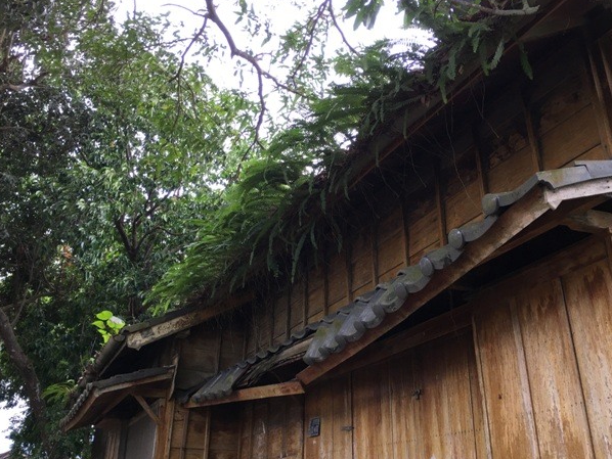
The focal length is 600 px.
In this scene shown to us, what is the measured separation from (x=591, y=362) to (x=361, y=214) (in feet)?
10.9

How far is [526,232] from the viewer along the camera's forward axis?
3.33 m

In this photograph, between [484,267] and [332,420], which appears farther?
[332,420]

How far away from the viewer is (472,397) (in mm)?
4409

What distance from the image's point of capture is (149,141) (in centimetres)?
1541

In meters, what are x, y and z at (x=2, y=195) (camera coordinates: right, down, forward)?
(-7.61, -0.85, 15.05)

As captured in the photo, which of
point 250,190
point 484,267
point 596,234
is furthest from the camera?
point 250,190

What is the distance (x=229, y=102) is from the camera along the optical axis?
11.1m

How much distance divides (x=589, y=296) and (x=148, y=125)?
1349 cm

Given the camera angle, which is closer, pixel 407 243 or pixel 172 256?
pixel 407 243

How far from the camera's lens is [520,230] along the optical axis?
9.95 ft

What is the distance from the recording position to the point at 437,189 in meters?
5.21

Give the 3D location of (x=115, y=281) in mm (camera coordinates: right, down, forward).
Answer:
(-4725, 1289, 14897)

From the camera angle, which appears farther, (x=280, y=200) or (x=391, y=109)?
(x=280, y=200)

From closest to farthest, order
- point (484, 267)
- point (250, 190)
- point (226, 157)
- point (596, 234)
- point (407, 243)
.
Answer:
1. point (596, 234)
2. point (484, 267)
3. point (407, 243)
4. point (250, 190)
5. point (226, 157)

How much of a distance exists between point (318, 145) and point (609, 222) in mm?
2957

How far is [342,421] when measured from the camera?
19.5 feet

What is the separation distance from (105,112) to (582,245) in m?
13.6

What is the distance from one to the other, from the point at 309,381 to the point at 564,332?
237cm

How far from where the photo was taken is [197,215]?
14908 mm

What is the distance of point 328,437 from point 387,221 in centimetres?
227

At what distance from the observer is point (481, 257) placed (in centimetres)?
333

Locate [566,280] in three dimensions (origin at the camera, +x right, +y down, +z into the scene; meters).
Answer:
(1.56, 0.30, 3.58)
